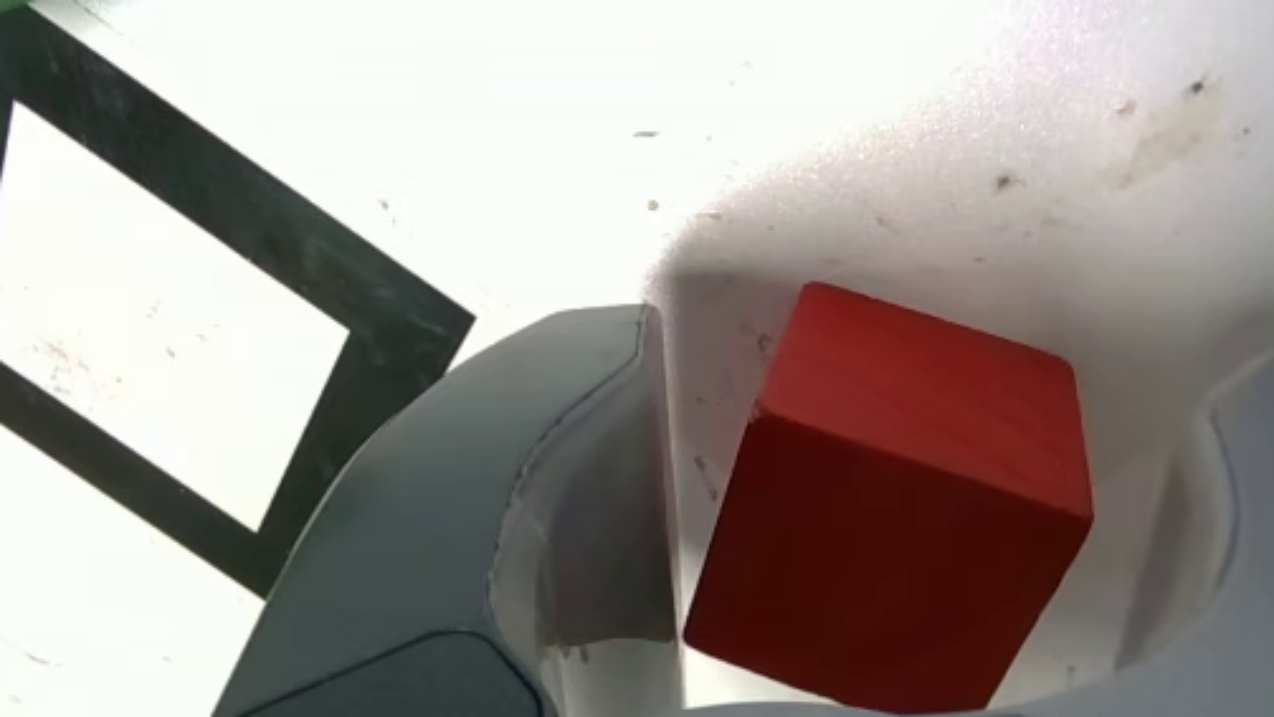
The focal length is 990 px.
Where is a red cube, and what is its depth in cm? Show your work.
Position in the image: (905, 518)
Endpoints: (737, 458), (1066, 568)
Apparent span = √((1066 − 737)² + (568 − 458)²) = 347 px
True span ≈ 4.0 cm
Distance = focal length × true span ÷ apparent span = 990 × 4.0 ÷ 347 = 11.4 cm
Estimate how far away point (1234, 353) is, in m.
0.134
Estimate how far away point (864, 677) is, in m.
0.128
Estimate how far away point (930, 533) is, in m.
0.116
